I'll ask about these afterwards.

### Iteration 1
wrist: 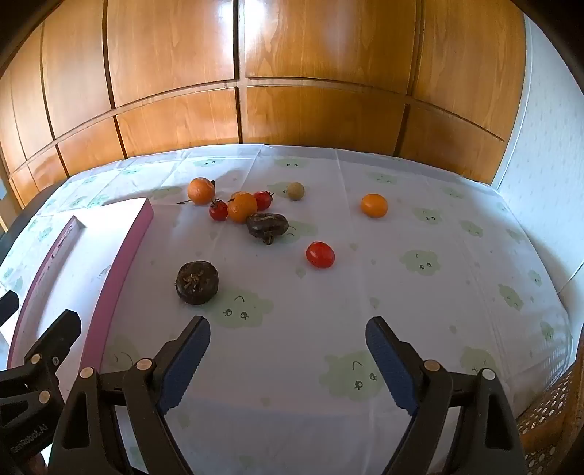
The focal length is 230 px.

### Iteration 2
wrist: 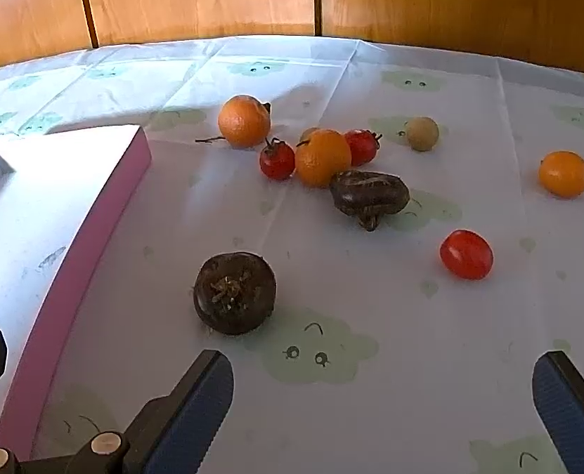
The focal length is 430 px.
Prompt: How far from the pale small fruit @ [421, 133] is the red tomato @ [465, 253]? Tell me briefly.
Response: I get 5.0 inches.

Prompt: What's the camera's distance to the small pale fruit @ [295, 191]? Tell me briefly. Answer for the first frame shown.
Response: 12.5 inches.

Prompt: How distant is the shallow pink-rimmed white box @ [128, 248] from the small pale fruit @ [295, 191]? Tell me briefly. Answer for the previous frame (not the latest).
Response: Estimated: 9.5 inches.

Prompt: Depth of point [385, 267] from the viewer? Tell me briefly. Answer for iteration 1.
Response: The depth is 9.6 inches.

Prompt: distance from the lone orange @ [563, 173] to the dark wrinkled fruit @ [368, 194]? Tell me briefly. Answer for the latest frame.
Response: It's about 5.9 inches.

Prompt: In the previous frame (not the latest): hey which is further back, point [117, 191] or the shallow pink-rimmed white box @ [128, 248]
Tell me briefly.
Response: Point [117, 191] is farther.

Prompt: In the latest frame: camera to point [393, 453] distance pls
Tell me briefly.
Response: Depth: 6.7 inches.

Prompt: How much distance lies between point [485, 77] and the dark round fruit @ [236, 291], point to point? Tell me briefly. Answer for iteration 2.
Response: Somewhere around 14.3 inches.

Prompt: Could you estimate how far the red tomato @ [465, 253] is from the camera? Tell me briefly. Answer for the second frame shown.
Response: It's about 8.9 inches away.

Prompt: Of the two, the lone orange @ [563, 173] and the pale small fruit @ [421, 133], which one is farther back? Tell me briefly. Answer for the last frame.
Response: The pale small fruit, by depth.

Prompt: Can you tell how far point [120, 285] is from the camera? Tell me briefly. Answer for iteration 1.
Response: It's roughly 7.9 inches from the lens.

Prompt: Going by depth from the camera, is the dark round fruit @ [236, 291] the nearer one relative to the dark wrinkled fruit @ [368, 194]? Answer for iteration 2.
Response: Yes.

